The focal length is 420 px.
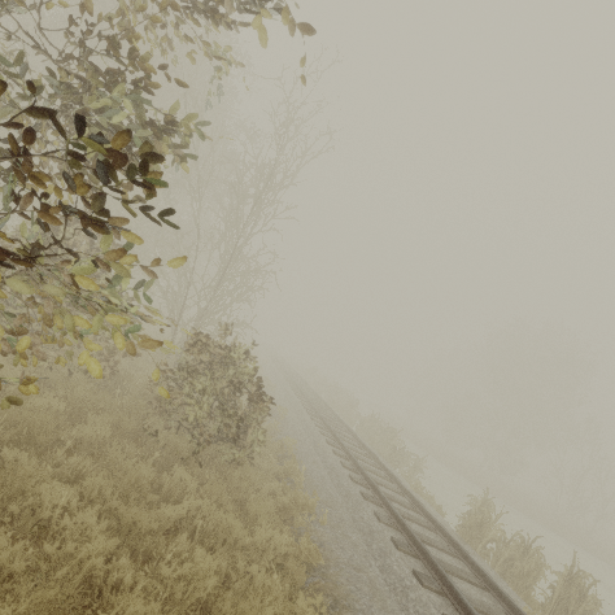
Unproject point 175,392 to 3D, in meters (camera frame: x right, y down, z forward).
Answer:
(-2.38, 1.58, 7.55)

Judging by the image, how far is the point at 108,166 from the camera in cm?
229

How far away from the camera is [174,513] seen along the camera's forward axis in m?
5.14

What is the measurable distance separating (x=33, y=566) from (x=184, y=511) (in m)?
1.77

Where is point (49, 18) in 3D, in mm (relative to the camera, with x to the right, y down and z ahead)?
(-10393, -11575, 18305)

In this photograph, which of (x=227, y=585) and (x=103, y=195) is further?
(x=227, y=585)

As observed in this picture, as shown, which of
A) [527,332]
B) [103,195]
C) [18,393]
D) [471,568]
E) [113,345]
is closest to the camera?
[103,195]

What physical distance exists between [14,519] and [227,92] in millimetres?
24306

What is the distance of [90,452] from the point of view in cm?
613

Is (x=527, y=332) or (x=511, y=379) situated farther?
(x=527, y=332)

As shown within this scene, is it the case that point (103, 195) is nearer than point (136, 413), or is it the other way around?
point (103, 195)

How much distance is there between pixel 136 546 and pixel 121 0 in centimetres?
522

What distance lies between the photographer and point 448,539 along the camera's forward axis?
341 inches

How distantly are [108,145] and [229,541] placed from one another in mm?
4615

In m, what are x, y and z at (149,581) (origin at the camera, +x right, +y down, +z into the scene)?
(-1.51, 2.65, 3.86)

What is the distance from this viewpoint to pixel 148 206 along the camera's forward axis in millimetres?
2523

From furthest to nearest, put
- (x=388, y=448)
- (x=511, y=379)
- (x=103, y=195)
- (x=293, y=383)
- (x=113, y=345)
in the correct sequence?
1. (x=511, y=379)
2. (x=293, y=383)
3. (x=388, y=448)
4. (x=113, y=345)
5. (x=103, y=195)

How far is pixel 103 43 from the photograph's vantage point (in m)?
17.0

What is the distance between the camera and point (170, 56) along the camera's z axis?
2084 cm

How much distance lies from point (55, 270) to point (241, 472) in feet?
16.2

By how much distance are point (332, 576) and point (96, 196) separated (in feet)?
17.8

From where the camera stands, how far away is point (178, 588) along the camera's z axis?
155 inches
